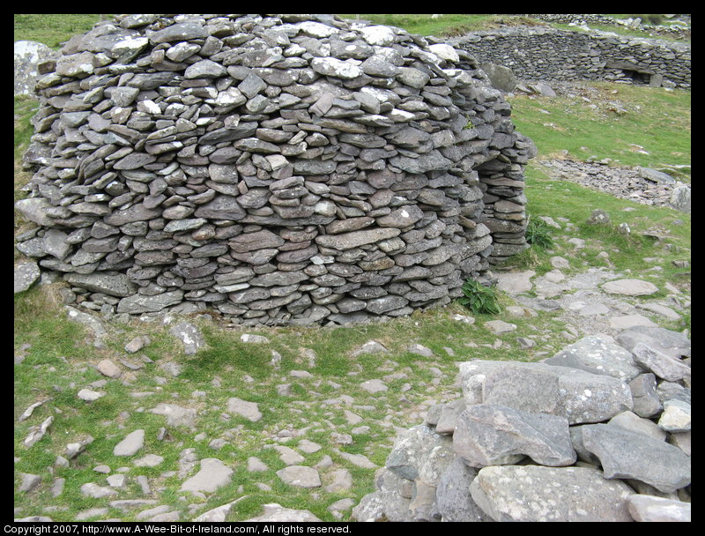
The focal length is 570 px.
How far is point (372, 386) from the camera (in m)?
7.539
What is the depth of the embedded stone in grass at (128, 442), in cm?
578.7
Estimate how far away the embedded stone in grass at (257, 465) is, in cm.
560.2
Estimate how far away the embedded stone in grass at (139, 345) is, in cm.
751.6
